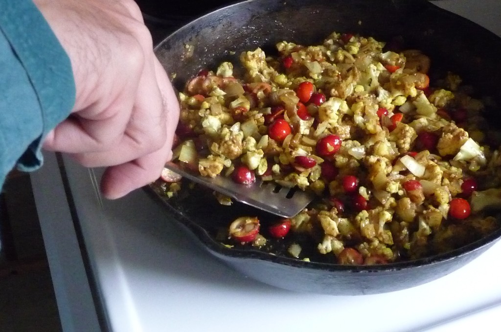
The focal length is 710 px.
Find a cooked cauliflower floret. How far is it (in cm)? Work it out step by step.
Location: (451, 139)
Edge pixels: (440, 154), (460, 128)
Apparent span = √((460 − 440)² + (154 − 128)²) = 33 px
Actual span ≈ 2.6 cm
Depth = focal length × actual span / apparent span = 710 × 2.6 / 33 = 55.9 cm
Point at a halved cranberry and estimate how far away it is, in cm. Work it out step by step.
Location: (244, 229)
Edge pixels: (229, 235), (259, 223)
Apparent span = √((259 − 229)² + (235 − 223)²) = 32 px
Actual span ≈ 2.2 cm
Depth = focal length × actual span / apparent span = 710 × 2.2 / 32 = 48.8 cm
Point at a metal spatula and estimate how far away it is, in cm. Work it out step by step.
Location: (254, 192)
Edge pixels: (165, 166), (306, 206)
Apparent span = √((306 − 165)² + (206 − 166)²) = 147 px
Actual span ≈ 10.7 cm
Depth = focal length × actual span / apparent span = 710 × 10.7 / 147 = 51.7 cm
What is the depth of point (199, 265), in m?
0.490
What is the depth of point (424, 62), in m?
0.610
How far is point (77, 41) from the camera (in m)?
0.352
